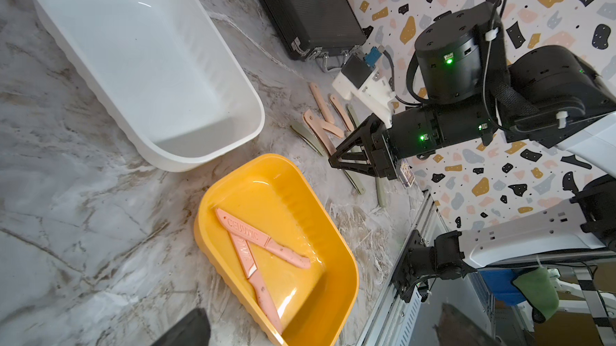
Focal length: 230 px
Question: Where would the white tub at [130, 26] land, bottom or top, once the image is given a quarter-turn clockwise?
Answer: top

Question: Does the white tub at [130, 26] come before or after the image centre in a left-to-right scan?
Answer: before

